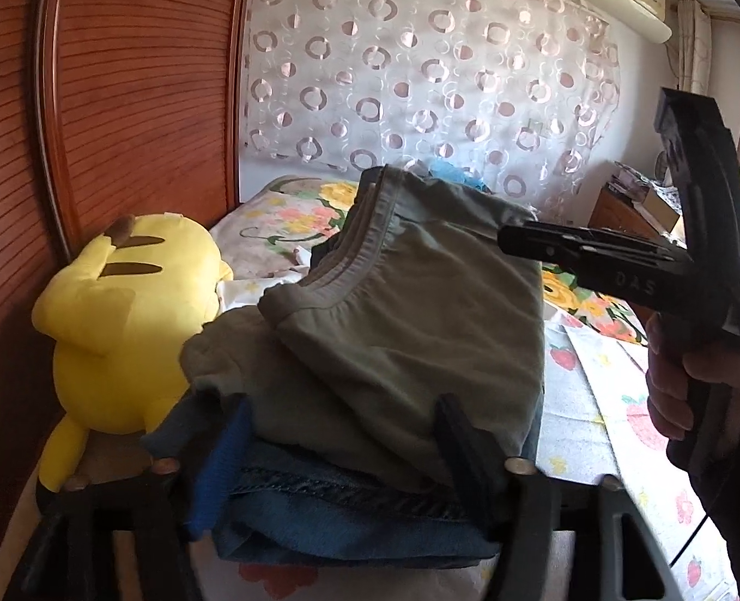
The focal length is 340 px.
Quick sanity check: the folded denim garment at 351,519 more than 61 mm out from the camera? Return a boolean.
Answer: True
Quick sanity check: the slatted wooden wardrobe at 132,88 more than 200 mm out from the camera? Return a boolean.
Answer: True
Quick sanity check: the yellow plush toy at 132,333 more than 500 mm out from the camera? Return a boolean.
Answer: False
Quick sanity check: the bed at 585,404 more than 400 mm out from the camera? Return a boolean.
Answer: False
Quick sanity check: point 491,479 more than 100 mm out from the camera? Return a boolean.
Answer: False
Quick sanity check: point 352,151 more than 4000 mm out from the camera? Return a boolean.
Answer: False
